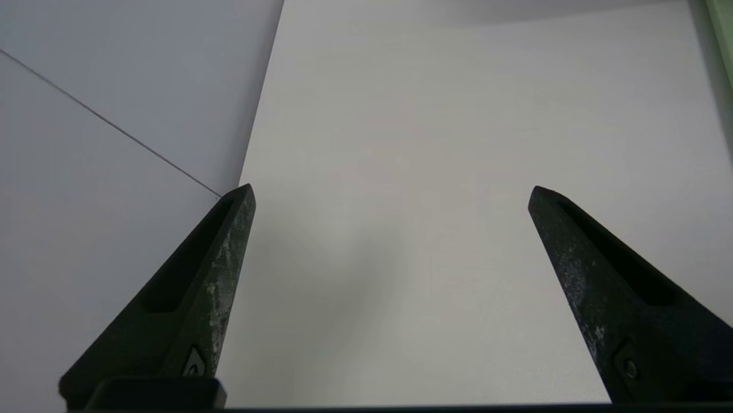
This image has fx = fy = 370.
the surface at [168, 237] depth (from camera)	0.310 meters
the surface at [156, 121] z distance from camera	0.297 meters
viewer distance to the surface at [230, 171]	0.388 meters
the surface at [145, 196] depth estimate	0.288 meters
